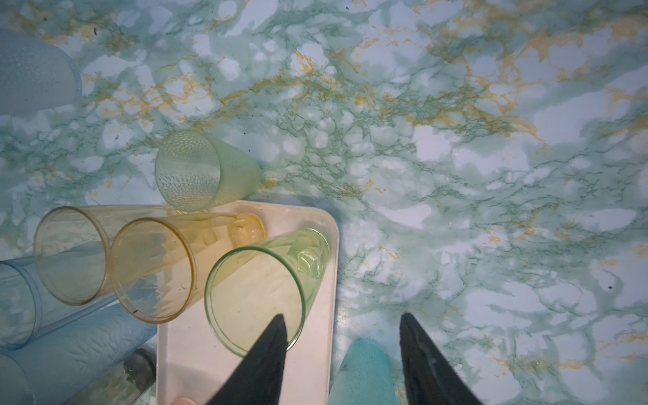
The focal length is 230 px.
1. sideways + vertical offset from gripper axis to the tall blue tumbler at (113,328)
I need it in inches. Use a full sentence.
Centering the claw on the tall blue tumbler at (113,328) means moving it 12 inches to the left and 8 inches down.
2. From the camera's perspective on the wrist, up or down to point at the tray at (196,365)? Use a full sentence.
In the camera picture, the jaws need to travel toward the tray by going down.
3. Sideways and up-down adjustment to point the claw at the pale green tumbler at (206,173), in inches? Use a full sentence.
Aiming the tool tip at the pale green tumbler at (206,173) without moving forward requires 5 inches to the left and 0 inches up.
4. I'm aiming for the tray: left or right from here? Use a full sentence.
In this image, the tray sits on the gripper's left.
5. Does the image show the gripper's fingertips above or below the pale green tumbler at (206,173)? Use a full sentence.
In the image, the gripper's fingertips are below the pale green tumbler at (206,173).
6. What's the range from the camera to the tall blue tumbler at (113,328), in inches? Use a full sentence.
The tall blue tumbler at (113,328) is at a depth of 12 inches.
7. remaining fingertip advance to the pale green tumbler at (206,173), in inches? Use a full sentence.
Along where the gripper points, the separation between its tips and the pale green tumbler at (206,173) is 6 inches.
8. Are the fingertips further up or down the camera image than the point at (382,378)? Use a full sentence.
The fingertips are further up in the camera image.
